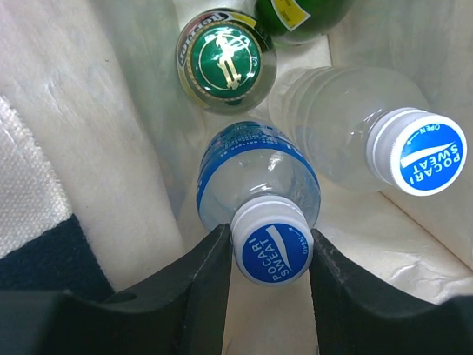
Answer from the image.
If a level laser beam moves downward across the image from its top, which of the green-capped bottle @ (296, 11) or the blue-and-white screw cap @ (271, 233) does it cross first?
the green-capped bottle
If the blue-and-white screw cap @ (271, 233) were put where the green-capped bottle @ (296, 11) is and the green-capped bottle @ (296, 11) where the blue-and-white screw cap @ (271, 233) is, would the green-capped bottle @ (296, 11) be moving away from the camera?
no
